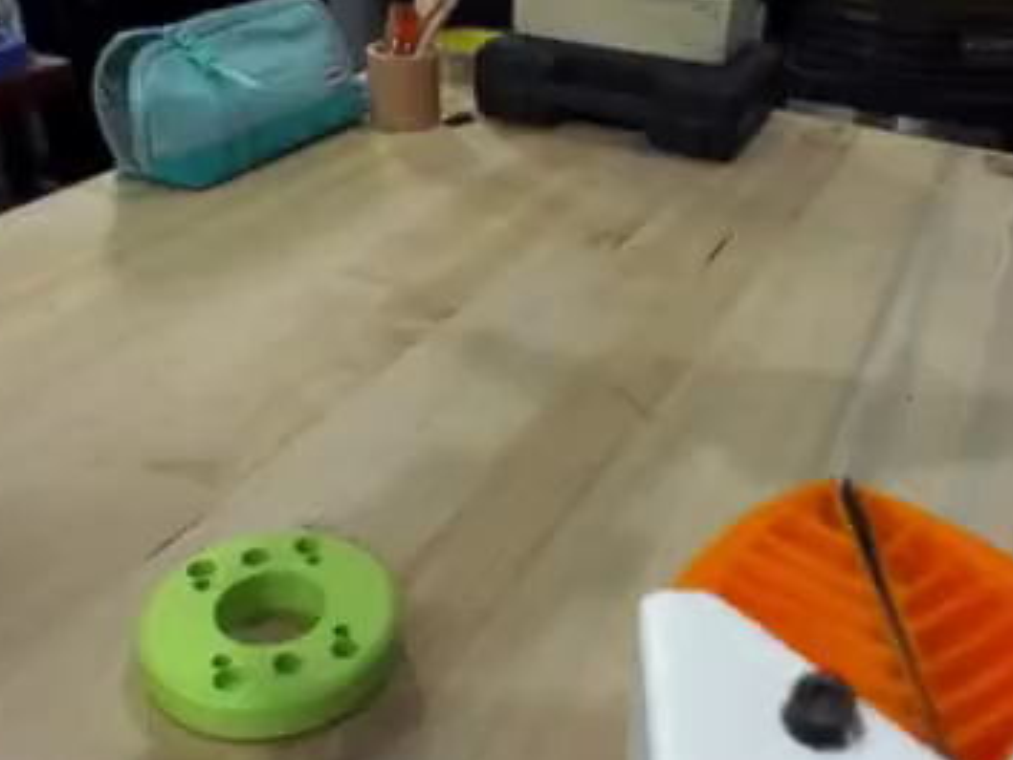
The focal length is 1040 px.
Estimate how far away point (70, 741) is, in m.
0.335
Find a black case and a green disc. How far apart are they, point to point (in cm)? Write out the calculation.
Black case: pixel (698, 104), depth: about 82.6 cm
Green disc: pixel (265, 649), depth: about 34.7 cm
Offset in the image plane: about 39.2 cm
Depth offset = 82.6 - 34.7 = 47.9 cm
Straight-line distance = sqrt(offset in the image plane^2 + depth offset^2) = sqrt(39.2^2 + 47.9^2) = 61.9 cm
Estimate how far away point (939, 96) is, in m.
1.634
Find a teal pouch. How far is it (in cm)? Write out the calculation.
Pixel: (228, 87)
Opposite edges: (207, 12), (246, 168)
Size in the image = sqrt((246 - 207)^2 + (168 - 12)^2) = 161 px
Real size: about 10.9 cm
Depth = focal length * real size / size in the image = 1040 * 10.9 / 161 = 70.4 cm
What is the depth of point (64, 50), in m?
1.809
